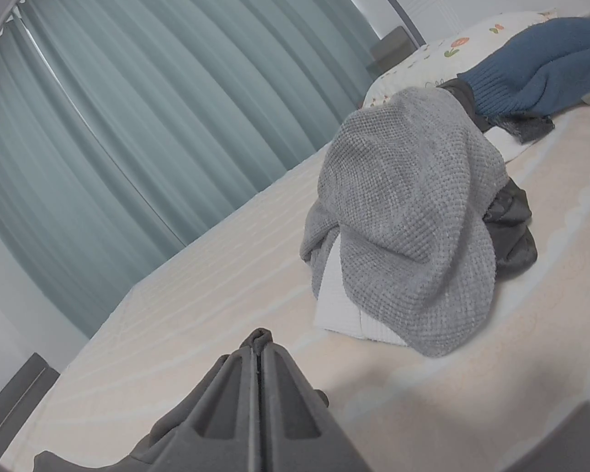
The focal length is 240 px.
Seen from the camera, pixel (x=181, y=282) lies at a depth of 61.6 centimeters.
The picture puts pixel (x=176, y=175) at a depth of 123.0 centimeters.
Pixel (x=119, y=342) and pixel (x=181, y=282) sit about 24.2 centimeters from each other.
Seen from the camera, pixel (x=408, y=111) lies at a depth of 17.0 centimeters.
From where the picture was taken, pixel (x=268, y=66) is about 108.3 centimeters away.
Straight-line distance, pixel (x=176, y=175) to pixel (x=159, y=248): 50.5 centimeters.
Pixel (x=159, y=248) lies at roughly 138.1 centimeters from the camera.
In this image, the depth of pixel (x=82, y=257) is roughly 134.1 centimeters.
